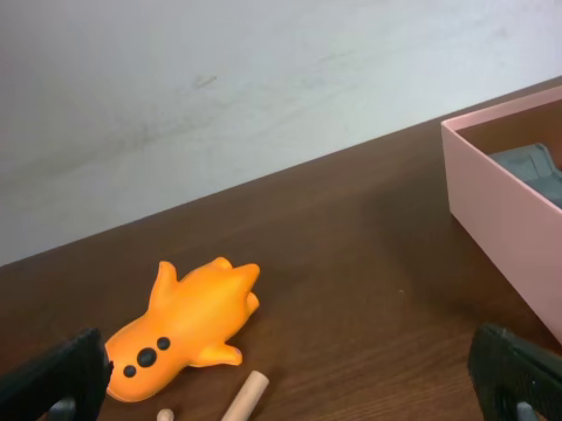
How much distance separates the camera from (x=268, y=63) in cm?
55.8

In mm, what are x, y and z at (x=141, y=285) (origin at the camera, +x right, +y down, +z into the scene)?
(-173, 93, 473)

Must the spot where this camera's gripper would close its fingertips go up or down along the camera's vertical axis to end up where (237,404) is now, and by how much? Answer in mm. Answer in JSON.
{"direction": "down", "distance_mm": 102}

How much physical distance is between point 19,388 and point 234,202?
523 millimetres

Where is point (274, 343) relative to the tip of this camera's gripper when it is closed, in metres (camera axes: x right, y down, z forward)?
(-0.007, 0.080, 0.230)

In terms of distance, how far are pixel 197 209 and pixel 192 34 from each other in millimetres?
257

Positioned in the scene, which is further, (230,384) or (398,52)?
(398,52)

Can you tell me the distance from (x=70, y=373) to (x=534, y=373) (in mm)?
93

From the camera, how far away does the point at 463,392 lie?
0.238m

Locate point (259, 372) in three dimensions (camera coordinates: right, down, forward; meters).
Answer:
(-0.017, 0.130, 0.305)

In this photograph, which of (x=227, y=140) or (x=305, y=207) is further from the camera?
(x=227, y=140)

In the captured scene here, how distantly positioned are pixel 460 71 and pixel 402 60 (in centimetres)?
10.2

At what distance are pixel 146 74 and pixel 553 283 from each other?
54.1cm

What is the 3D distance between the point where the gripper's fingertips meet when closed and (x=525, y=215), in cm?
22.4

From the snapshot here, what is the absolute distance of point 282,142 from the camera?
0.615 metres

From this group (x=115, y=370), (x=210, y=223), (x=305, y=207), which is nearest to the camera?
(x=115, y=370)

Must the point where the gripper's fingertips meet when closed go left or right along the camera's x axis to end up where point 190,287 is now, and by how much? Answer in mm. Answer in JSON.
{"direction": "left", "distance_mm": 78}

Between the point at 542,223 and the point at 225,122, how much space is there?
0.462 m

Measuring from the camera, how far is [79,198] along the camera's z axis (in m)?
0.626

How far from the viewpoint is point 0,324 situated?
499mm

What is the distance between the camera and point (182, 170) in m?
0.622

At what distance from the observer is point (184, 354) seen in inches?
11.87

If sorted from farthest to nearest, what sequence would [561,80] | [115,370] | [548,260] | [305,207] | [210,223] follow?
1. [561,80]
2. [210,223]
3. [305,207]
4. [115,370]
5. [548,260]

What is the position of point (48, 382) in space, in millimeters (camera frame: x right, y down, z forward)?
(-45, 33, 74)

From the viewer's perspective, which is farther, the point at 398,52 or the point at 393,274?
the point at 398,52

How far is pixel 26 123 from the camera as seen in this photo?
0.567m

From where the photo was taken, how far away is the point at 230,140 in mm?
606
